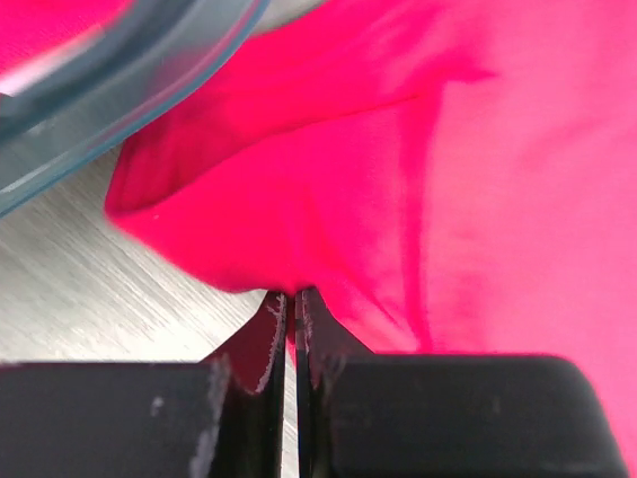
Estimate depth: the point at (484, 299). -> Roughly 0.202 m.
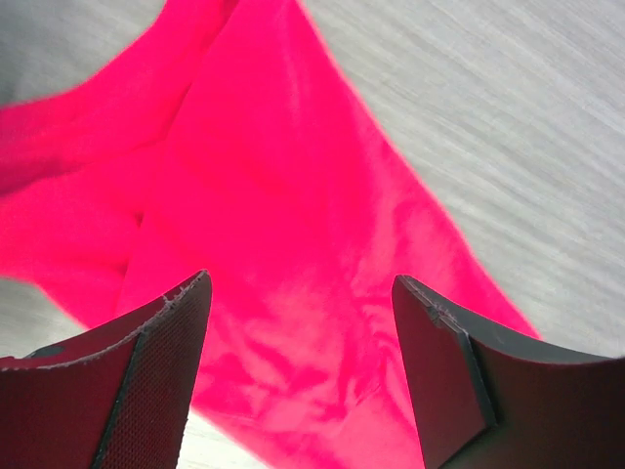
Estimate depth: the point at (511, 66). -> Roughly 0.267 m.
